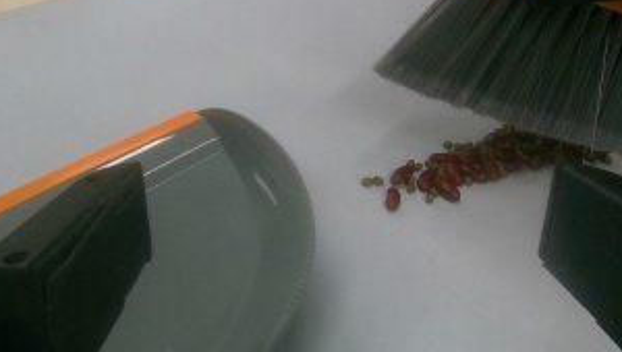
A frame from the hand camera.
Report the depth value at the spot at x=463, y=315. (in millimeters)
188 millimeters
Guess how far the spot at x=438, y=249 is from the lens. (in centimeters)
21.1 centimeters
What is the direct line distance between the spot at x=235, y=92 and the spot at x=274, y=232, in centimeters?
11.4 centimeters
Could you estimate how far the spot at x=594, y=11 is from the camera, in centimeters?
19.8 centimeters
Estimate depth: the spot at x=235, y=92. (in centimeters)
28.1 centimeters
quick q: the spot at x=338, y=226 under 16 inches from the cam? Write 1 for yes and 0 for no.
1
